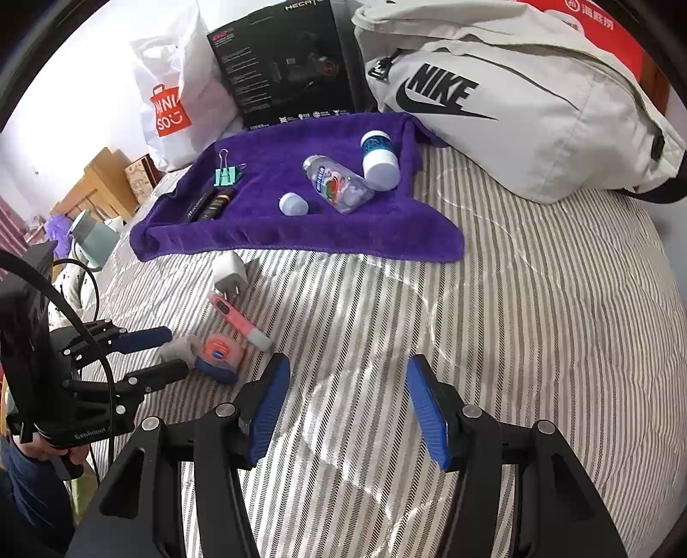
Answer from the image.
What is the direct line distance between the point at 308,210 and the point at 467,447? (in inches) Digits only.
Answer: 9.7
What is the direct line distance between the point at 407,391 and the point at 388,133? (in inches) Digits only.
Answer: 11.6
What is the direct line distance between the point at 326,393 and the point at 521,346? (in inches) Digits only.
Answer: 5.6
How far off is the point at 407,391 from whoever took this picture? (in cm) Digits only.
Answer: 16.0
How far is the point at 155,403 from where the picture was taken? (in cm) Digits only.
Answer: 18.4
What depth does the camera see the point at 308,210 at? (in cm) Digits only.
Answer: 25.7
